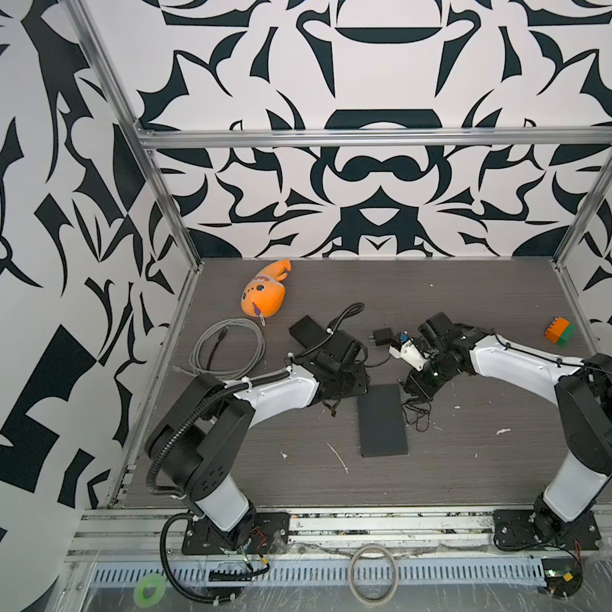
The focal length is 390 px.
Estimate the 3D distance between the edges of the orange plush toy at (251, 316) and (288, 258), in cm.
24.1
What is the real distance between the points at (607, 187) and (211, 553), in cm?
127.7
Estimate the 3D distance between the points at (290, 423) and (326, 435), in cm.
8.8
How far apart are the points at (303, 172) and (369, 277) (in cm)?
38.3
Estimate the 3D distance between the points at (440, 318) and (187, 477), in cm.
50.9
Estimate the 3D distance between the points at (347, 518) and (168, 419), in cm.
47.2
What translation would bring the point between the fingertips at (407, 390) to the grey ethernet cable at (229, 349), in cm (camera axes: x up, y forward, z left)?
8.4, 11.4, 45.8
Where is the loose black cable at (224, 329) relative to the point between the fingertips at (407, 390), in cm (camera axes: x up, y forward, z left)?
13.3, 14.0, 48.1
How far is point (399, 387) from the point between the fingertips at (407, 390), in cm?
2.0
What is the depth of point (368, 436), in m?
0.87
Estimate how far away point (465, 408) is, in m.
0.93
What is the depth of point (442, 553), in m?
0.73
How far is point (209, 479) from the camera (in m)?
0.47
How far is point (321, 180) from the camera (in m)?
1.08
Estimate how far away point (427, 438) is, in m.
0.87
